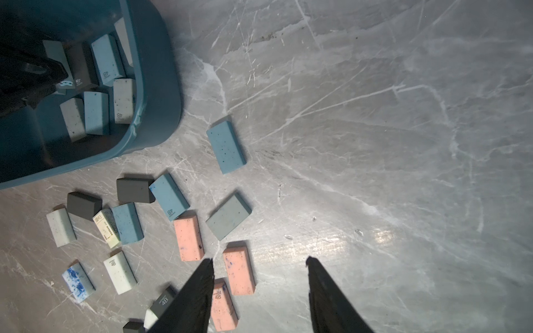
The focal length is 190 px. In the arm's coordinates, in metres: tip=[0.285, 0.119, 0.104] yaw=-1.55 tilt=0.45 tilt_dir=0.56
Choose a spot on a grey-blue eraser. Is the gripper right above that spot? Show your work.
Grey-blue eraser: at (221, 134)
Where the gripper would land: (284, 209)
Gap right in the picture ≈ -0.063 m
Gap up in the picture ≈ 0.069 m
Picture right, in the arm's axes = (cos(yaw), sin(yaw)) = (cos(-1.55), sin(-1.55)) = (0.021, -1.000)
Picture up, in the arm's axes = (-sin(yaw), cos(yaw)) = (1.000, 0.021)
Move = gap right × picture right + gap up × picture up = -0.063 × (0.021, -1.000) + 0.069 × (1.000, 0.021) = (0.068, 0.064) m
Target = tip + move = (0.285, 0.119) + (0.068, 0.064) = (0.353, 0.183) m
Length of the move = √(0.068² + 0.064²) = 0.093 m
Lined up (within 0.02 m)? 0.093 ≥ 0.02, so no
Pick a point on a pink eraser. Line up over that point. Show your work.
Pink eraser: at (236, 254)
Where the gripper would land: (284, 209)
Gap right in the picture ≈ -0.048 m
Gap up in the picture ≈ -0.045 m
Picture right, in the arm's axes = (cos(yaw), sin(yaw)) = (cos(-1.55), sin(-1.55)) = (0.021, -1.000)
Picture up, in the arm's axes = (-sin(yaw), cos(yaw)) = (1.000, 0.021)
Move = gap right × picture right + gap up × picture up = -0.048 × (0.021, -1.000) + (-0.045) × (1.000, 0.021) = (-0.046, 0.047) m
Target = tip + move = (0.285, 0.119) + (-0.046, 0.047) = (0.239, 0.166) m
Length of the move = √((-0.046)² + 0.047²) = 0.066 m
Lined up before the move (within 0.02 m)? 0.066 ≥ 0.02, so no
